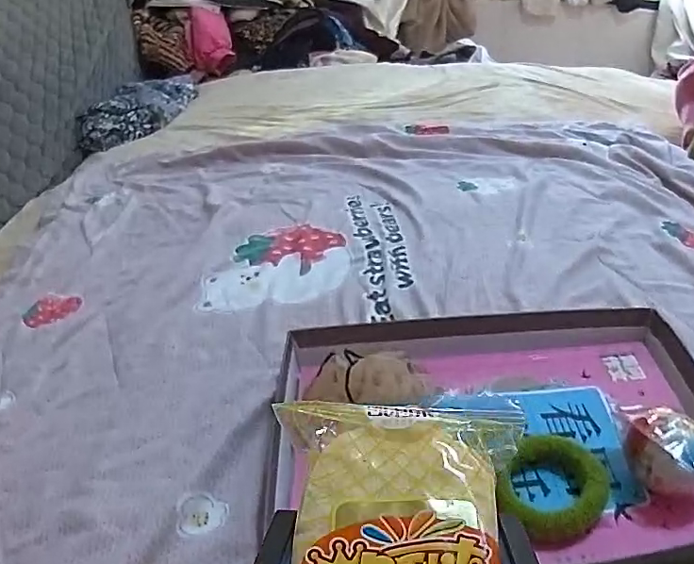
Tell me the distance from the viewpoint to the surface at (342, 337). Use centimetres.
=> Looks like 44.9 centimetres.
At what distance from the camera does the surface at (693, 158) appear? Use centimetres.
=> Close to 75.2 centimetres.
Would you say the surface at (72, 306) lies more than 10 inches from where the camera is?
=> Yes.
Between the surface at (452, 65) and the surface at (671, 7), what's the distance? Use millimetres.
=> It's about 1787 millimetres.
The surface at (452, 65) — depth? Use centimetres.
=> 152.0 centimetres from the camera.
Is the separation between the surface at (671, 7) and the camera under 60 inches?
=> No.
